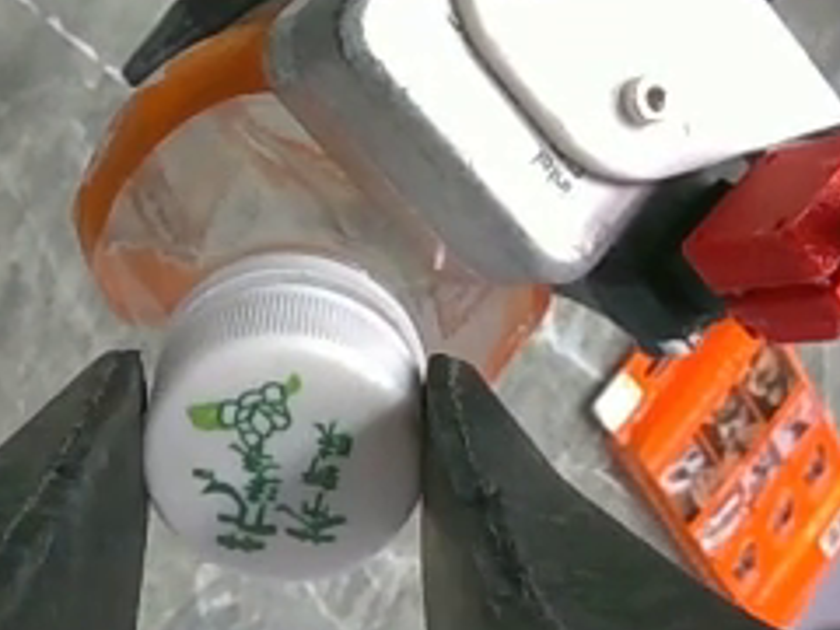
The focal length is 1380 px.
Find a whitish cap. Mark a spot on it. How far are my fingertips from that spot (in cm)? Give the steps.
Where the fingertips would meet: pixel (281, 390), depth ≈ 14.9 cm
Whitish cap: pixel (278, 418), depth ≈ 14.2 cm
Ahead = object depth − fingertip depth = 14.2 − 14.9 = -0.7 cm
Right of the fingertips ≈ 0.0 cm
Down from the fingertips ≈ 0.2 cm
Straight-line distance = √(ahead² + right² + down²) = √((-0.7)² + 0.0² + 0.2²) = 0.7 cm
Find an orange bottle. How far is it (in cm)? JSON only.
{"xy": [187, 173], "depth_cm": 18.0}
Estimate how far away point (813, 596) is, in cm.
76.7
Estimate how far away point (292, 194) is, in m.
0.17
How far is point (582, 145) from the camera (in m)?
0.15
